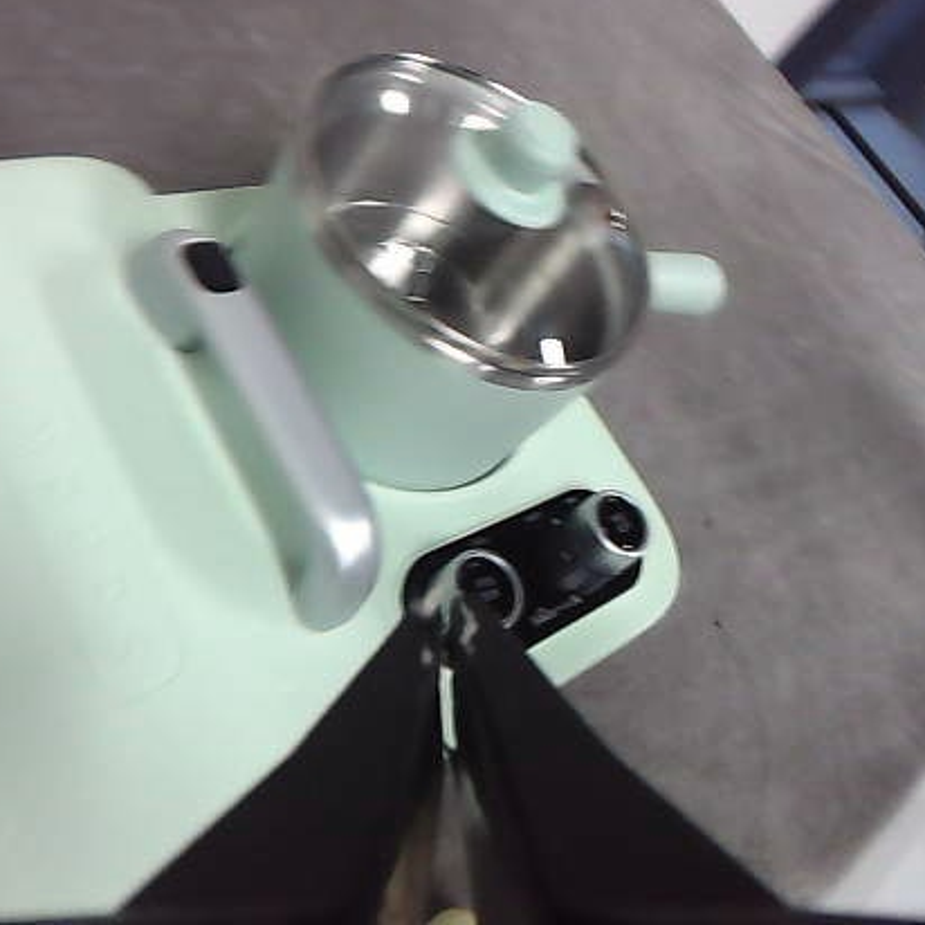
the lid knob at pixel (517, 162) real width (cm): 4.3
